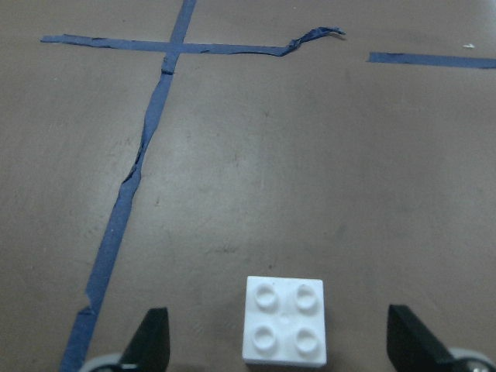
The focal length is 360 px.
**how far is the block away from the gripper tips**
The gap between the jaw tips and the block is about 2.1 centimetres.

